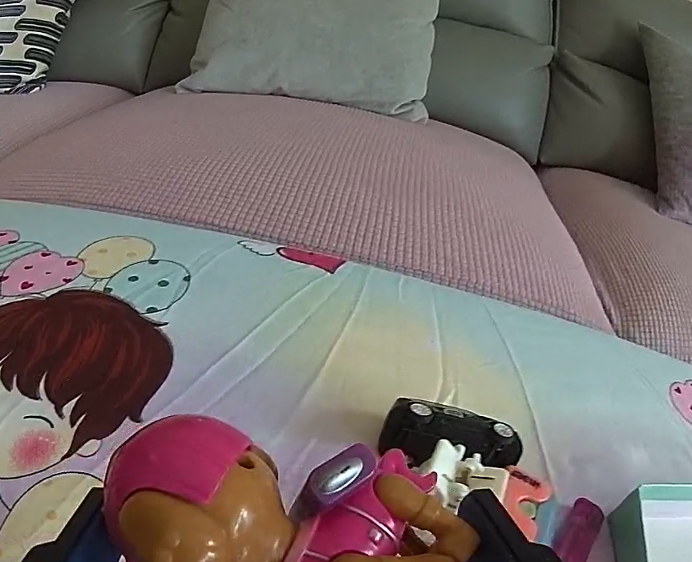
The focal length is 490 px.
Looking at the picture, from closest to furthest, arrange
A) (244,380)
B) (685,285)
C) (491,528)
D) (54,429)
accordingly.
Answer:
(491,528) → (54,429) → (244,380) → (685,285)

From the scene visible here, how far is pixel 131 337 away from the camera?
268 mm

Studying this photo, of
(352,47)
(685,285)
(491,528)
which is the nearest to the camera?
(491,528)

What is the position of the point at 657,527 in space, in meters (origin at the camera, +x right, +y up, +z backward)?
(0.184, -0.128, -0.214)

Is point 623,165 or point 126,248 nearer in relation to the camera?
point 126,248

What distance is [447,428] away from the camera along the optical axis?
226mm

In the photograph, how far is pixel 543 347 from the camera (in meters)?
0.333

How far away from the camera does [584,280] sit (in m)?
0.480

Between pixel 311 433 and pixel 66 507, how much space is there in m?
0.126

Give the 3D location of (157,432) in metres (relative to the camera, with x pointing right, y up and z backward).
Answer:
(-0.035, -0.028, -0.085)

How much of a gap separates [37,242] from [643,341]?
0.561 m

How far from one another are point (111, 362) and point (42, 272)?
0.369 ft

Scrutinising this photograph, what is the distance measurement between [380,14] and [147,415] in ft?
2.401

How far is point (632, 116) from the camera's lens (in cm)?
78.7

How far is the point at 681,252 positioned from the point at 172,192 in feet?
2.085

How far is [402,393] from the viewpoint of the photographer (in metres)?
0.272

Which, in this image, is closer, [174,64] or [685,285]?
[685,285]

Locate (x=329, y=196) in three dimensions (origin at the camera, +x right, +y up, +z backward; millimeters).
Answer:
(-15, 83, -477)

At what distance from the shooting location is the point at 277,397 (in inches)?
9.96

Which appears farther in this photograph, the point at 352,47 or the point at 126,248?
the point at 352,47

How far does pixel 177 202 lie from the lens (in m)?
0.439

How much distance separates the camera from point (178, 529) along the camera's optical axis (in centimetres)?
7.1

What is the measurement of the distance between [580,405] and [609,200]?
534 mm
